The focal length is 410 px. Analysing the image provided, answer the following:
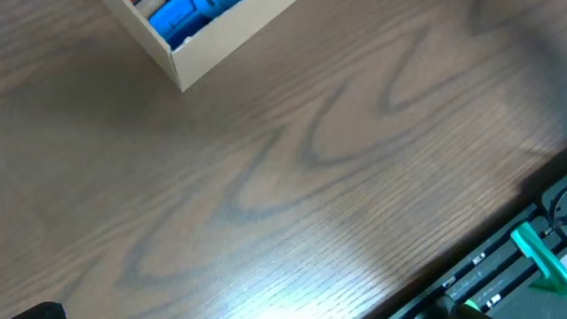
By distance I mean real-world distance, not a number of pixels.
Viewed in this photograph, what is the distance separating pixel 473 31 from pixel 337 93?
167mm

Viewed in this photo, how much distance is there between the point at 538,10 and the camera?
47.4 centimetres

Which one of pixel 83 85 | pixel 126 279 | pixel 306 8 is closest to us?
pixel 126 279

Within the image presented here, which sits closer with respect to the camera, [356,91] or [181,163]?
[181,163]

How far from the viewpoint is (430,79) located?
444 millimetres

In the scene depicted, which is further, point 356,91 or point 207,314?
point 356,91

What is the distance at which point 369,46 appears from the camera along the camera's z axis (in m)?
0.441

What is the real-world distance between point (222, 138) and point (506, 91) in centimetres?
30.5

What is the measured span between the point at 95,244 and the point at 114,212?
3.5cm

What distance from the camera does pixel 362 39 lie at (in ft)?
1.447

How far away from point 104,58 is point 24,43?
81mm

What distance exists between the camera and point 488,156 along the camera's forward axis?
0.439 metres

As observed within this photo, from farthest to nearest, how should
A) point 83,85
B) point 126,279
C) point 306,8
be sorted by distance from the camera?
point 306,8 > point 83,85 > point 126,279

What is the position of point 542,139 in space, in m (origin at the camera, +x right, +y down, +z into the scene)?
(0.273, -0.020, 0.450)

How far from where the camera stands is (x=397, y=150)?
0.426m

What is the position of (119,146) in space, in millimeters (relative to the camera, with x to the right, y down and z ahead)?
(-162, -12, 389)

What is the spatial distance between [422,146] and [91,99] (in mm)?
339

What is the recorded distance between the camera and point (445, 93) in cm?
44.4

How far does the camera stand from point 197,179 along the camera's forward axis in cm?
39.4

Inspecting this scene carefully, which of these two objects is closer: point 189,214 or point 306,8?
point 189,214

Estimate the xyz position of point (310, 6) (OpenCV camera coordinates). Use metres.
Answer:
(0.027, -0.160, 0.439)

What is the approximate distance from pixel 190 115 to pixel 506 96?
0.334 meters

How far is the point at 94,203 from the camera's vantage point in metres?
0.377
